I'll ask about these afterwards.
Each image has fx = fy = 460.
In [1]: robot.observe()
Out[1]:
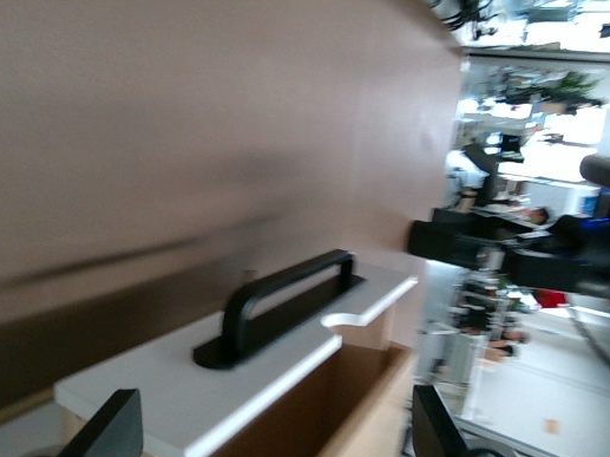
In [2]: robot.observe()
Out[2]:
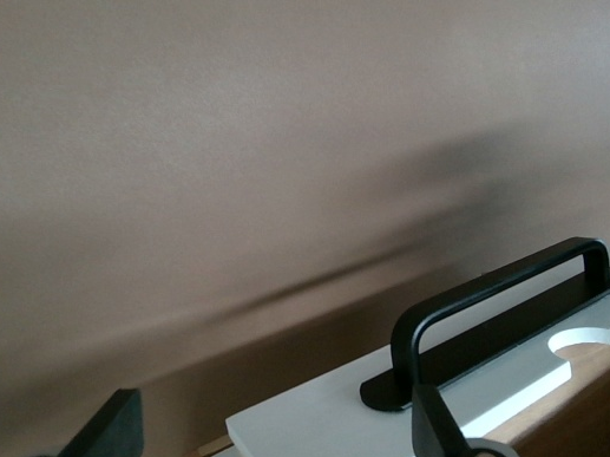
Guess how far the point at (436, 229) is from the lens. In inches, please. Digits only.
16.8
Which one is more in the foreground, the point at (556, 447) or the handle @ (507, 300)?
handle @ (507, 300)
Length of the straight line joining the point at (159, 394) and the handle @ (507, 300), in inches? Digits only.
9.2
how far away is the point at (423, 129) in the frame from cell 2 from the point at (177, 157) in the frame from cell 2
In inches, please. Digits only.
8.7
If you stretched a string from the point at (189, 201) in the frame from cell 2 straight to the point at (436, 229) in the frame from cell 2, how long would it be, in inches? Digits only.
9.1
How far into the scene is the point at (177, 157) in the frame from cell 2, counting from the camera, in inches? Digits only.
12.0
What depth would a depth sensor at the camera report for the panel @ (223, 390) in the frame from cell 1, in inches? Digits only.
8.9
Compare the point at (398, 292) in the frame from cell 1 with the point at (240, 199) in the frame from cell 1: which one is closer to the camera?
point at (398, 292) in the frame from cell 1
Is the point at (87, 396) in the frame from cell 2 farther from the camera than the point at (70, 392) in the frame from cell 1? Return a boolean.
True
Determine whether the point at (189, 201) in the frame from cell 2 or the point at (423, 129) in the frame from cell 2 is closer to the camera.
point at (189, 201) in the frame from cell 2
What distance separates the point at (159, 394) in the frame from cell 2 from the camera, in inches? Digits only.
12.3
